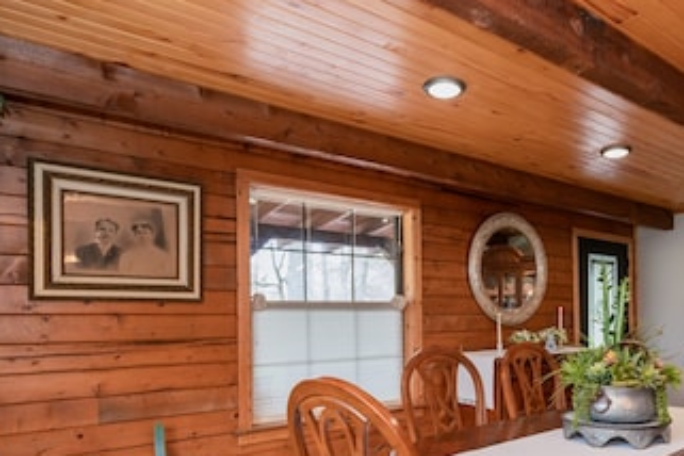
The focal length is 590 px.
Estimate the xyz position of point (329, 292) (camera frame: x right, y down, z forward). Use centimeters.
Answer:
(-6, 43, 387)

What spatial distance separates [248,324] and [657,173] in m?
3.05

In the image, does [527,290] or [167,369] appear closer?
[167,369]

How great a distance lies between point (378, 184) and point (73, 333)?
1968 millimetres

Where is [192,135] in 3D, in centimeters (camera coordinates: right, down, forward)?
(-75, -46, 347)

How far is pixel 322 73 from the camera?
2.75m

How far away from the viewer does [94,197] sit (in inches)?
127

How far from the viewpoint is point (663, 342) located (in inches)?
207

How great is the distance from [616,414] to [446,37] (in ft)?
5.09

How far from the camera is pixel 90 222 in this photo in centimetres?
319

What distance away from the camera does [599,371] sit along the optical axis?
6.25 ft

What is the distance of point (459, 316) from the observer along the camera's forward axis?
14.1 feet

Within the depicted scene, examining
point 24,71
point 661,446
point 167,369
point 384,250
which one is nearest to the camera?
point 661,446

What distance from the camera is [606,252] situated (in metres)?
5.30

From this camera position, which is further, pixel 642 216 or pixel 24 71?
pixel 642 216

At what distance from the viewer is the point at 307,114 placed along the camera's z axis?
3.27 m

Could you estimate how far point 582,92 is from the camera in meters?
2.73

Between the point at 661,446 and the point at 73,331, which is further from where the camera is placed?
the point at 73,331

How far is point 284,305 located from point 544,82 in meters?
1.99

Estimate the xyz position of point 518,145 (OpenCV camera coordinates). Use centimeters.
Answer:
(111, -51, 363)

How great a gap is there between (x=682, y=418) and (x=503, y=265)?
244cm

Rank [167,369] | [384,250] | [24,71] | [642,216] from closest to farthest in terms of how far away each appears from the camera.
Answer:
[24,71]
[167,369]
[384,250]
[642,216]

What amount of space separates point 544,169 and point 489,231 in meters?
0.64
